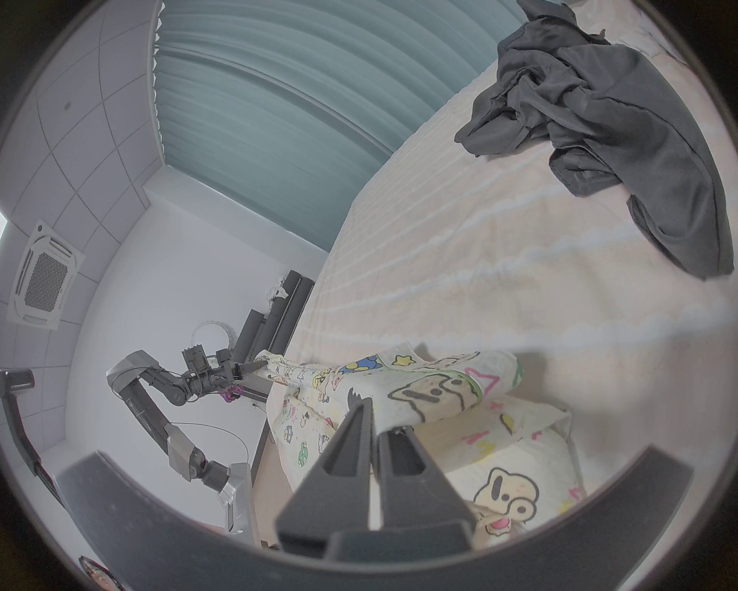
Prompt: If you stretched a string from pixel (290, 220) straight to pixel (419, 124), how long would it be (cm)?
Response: 179.6 centimeters

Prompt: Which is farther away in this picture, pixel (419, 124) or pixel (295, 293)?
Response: pixel (295, 293)

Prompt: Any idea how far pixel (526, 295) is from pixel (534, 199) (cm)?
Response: 11.3 centimeters

